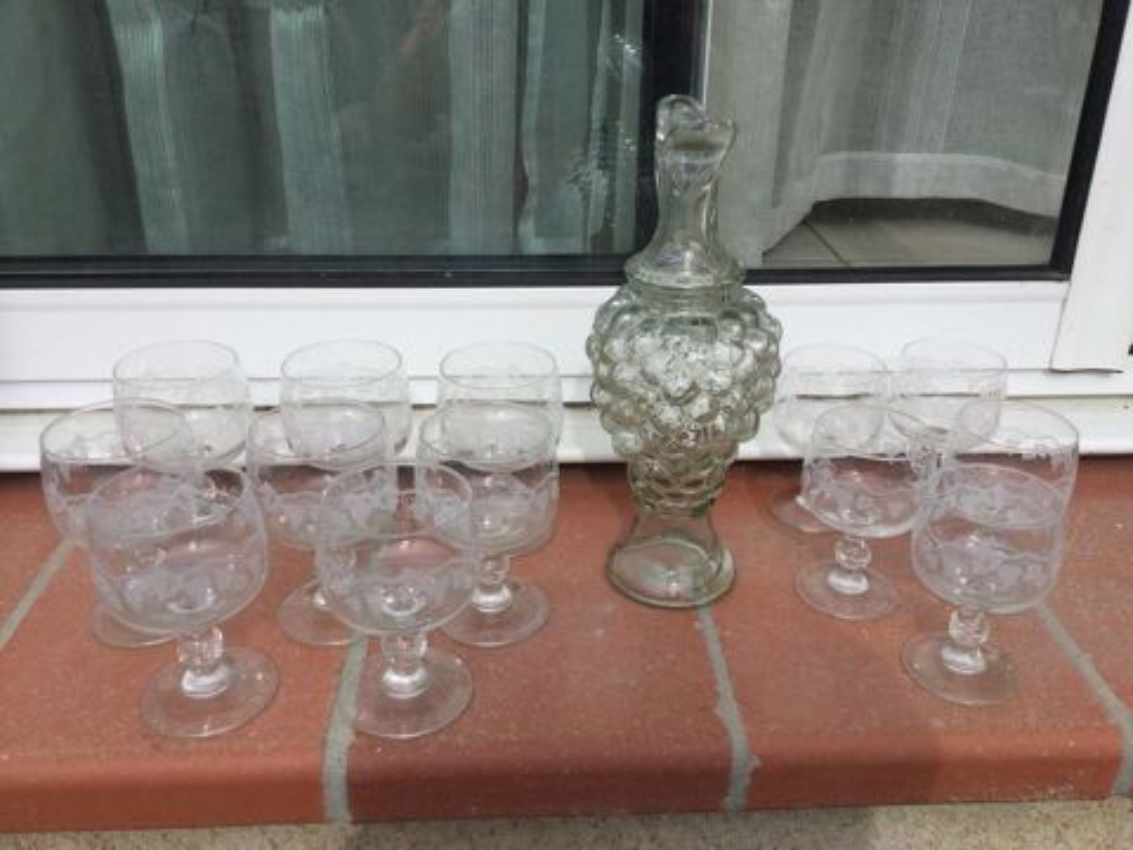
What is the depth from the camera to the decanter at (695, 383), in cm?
62.7
